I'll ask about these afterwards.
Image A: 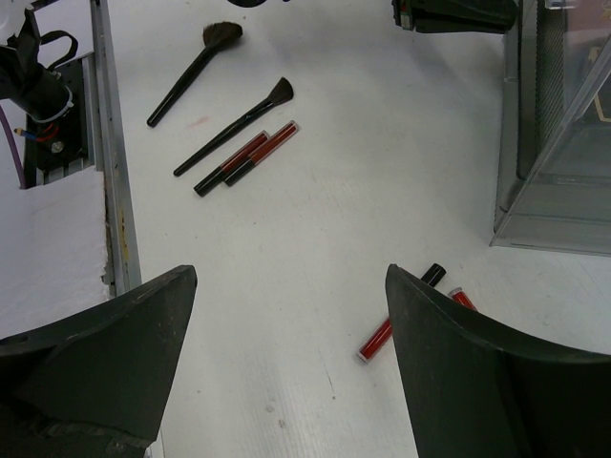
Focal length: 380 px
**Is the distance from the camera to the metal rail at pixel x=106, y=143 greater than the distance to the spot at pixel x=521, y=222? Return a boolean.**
True

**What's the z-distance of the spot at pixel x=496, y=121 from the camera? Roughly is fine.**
0.38 m.

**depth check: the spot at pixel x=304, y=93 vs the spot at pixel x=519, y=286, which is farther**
The spot at pixel x=304, y=93.

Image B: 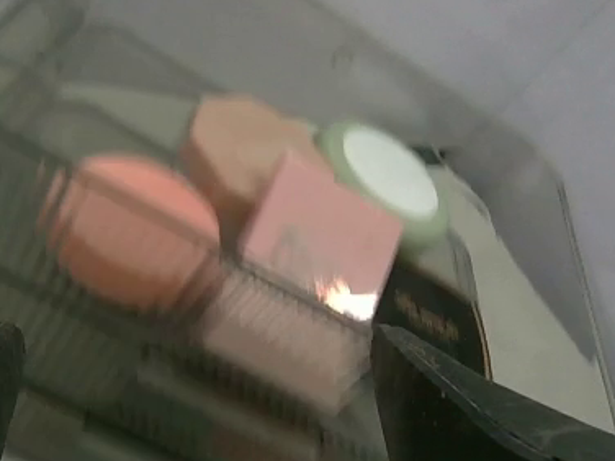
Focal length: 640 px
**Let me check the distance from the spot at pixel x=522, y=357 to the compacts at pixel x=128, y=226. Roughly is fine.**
0.45 m.

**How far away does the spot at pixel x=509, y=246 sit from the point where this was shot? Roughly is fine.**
0.74 m.

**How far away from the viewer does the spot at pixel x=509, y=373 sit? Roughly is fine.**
0.52 m.

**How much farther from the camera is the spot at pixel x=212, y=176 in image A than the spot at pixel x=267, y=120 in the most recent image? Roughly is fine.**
0.15 m.

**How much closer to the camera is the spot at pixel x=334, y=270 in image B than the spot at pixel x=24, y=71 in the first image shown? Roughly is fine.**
0.23 m.

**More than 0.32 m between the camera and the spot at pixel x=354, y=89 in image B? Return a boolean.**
True

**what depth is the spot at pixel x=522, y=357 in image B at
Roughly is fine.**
0.55 m.

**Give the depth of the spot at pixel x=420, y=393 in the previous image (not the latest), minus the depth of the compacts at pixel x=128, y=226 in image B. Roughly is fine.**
-0.06 m.

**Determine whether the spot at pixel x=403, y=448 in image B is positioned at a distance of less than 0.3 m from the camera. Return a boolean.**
True

